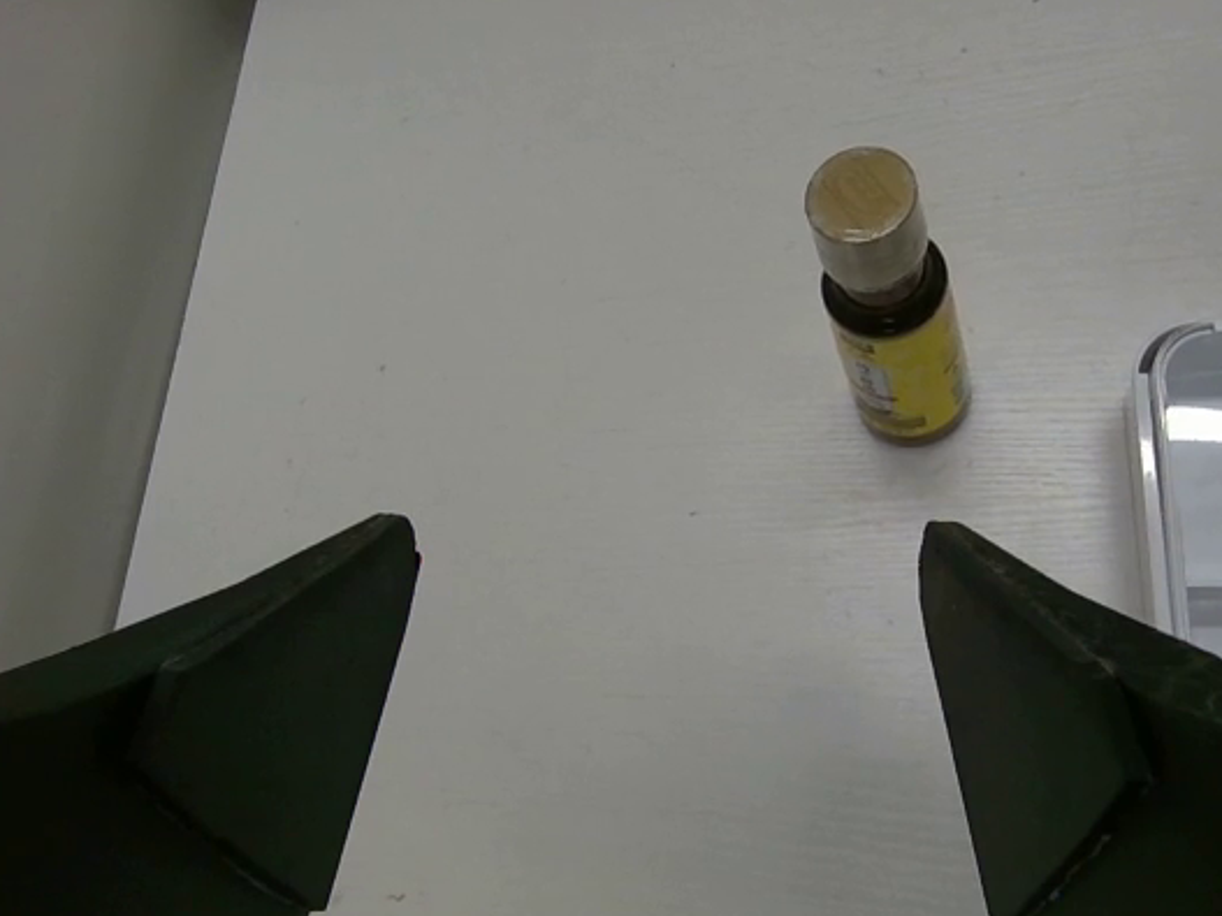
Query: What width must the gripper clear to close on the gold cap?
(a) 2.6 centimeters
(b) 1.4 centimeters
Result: (a) 2.6 centimeters
